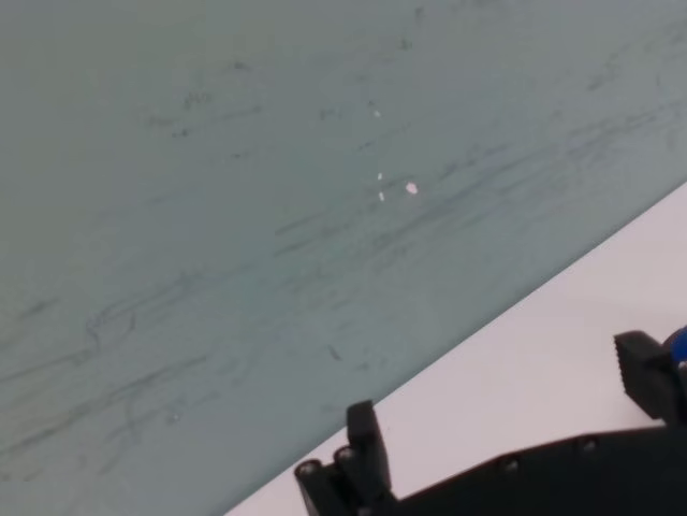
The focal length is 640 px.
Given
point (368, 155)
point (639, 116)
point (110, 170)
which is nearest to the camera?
point (110, 170)

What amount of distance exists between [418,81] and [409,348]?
7.53 inches

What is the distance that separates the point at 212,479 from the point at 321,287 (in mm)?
137

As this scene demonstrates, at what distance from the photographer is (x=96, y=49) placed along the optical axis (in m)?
0.35

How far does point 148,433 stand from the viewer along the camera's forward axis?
0.37 metres

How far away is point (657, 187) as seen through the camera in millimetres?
608

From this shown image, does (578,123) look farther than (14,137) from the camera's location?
Yes

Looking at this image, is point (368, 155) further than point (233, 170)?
Yes

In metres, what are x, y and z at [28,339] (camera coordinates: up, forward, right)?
(-0.036, 0.338, -0.167)

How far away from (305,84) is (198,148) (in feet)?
0.28

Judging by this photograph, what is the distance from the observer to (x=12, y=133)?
0.33m

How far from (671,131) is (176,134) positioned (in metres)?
0.47

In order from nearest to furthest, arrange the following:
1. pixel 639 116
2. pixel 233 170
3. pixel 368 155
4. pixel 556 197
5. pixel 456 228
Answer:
pixel 233 170 → pixel 368 155 → pixel 456 228 → pixel 556 197 → pixel 639 116

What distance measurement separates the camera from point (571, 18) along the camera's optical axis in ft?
1.75

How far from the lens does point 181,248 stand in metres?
0.38

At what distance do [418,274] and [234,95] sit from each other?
0.18 m

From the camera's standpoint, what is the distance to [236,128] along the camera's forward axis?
390mm

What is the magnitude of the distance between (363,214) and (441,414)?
0.14 metres

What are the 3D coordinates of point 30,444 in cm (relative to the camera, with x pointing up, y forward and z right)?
(-9.1, 34.1, -16.8)

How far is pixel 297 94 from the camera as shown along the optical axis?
0.41m

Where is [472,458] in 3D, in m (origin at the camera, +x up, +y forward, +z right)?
(-0.104, 0.357, 0.067)

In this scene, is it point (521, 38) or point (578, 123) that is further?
point (578, 123)

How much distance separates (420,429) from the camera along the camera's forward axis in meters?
0.40
